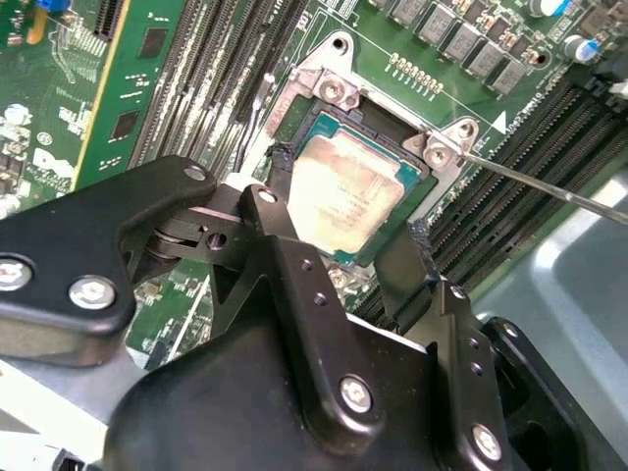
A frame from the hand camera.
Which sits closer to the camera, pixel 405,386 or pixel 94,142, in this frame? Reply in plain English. The closer one is pixel 405,386.
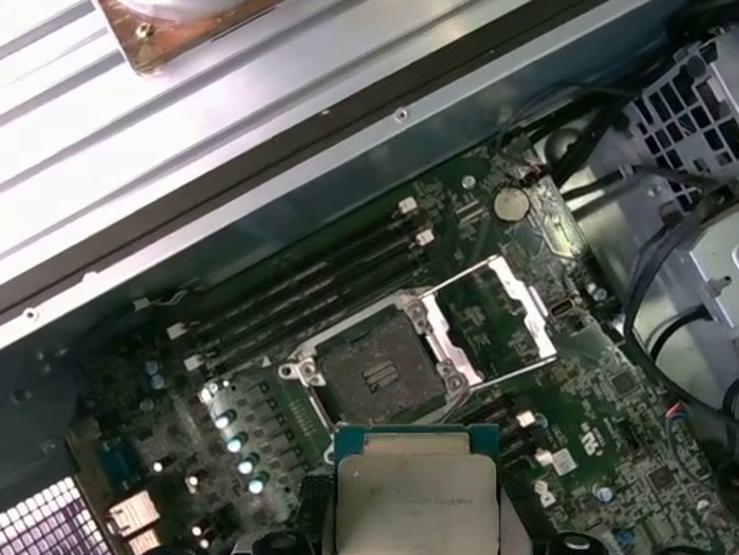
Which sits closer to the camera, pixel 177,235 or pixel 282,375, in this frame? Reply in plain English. The closer one is pixel 177,235.
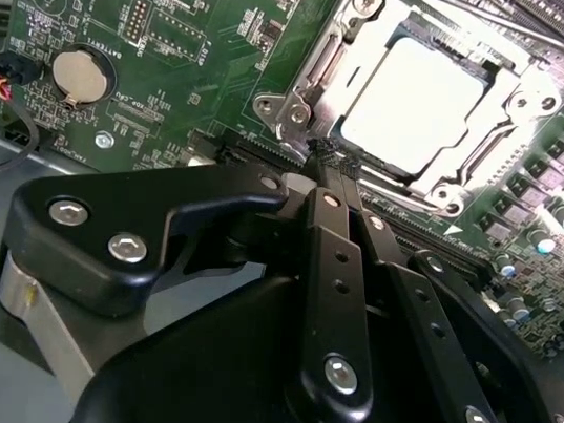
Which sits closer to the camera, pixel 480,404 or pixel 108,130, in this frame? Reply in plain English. The closer one is pixel 480,404.
